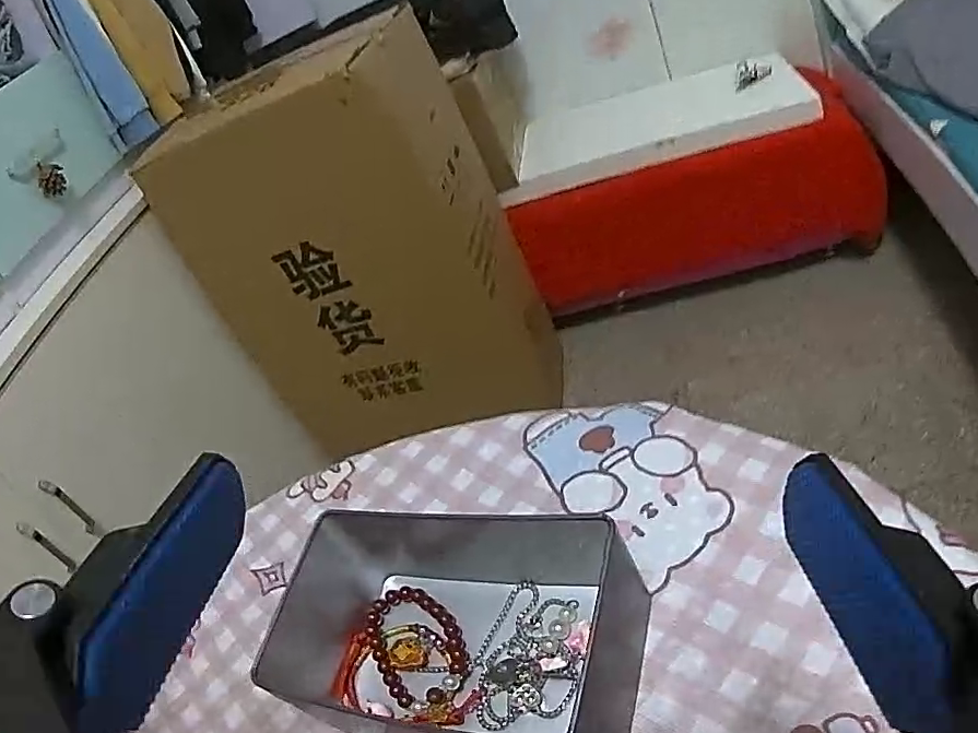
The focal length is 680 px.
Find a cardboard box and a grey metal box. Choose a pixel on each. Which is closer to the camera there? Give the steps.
Cardboard box: at (487, 94), depth ≈ 130.3 cm
Grey metal box: at (360, 553), depth ≈ 30.7 cm
Comparison: 30.7 < 130.3
Answer: grey metal box
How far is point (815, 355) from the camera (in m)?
1.21
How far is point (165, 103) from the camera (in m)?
1.06
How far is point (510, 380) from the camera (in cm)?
114.1
